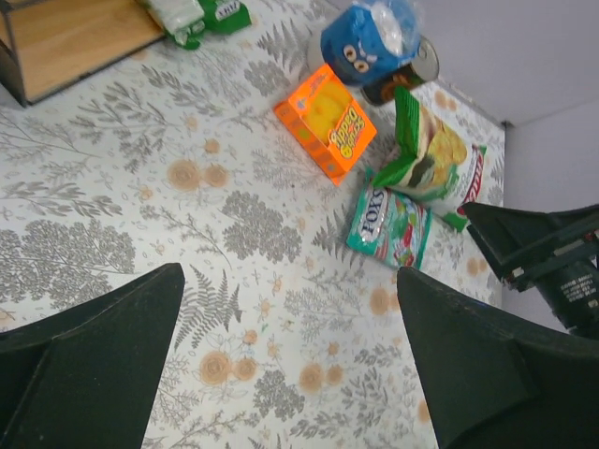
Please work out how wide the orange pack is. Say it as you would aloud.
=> Thirteen centimetres
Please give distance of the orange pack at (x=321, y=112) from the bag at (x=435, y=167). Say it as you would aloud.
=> Twenty centimetres
